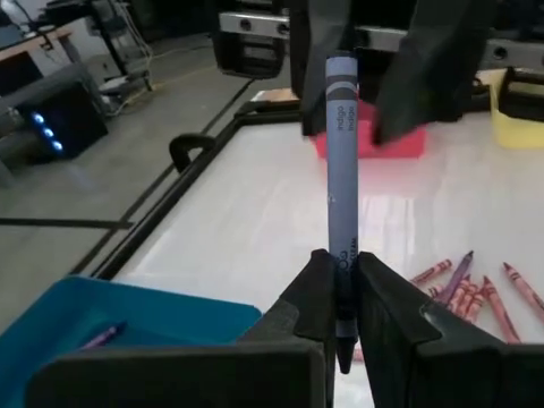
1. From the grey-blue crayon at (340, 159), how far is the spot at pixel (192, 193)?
~0.580m
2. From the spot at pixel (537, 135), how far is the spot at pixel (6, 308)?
~2.192m
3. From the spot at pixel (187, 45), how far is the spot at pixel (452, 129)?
~5.015m
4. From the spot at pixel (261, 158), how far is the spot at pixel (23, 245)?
~2.158m
